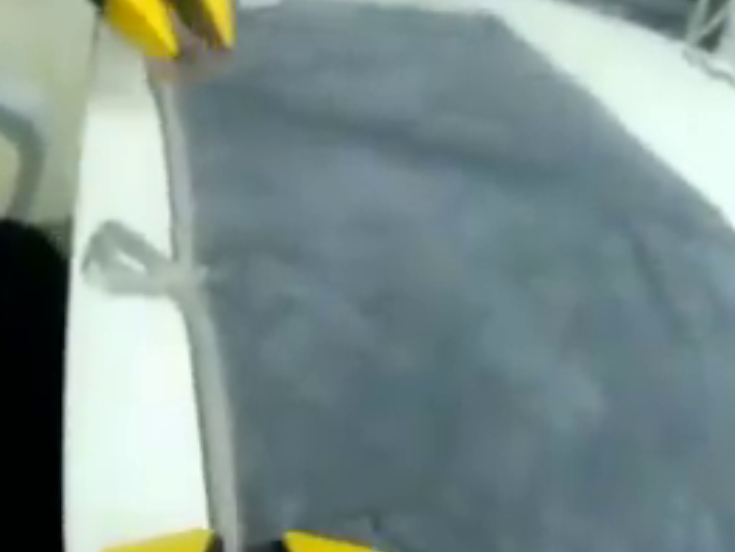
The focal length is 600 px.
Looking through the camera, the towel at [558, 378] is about 192 millimeters away.
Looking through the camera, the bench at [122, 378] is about 155 millimeters away.
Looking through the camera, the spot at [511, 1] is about 730 millimeters away.
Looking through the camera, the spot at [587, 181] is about 317 millimeters away.
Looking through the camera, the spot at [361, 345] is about 181 millimeters away.
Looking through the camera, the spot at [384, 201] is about 246 millimeters away.
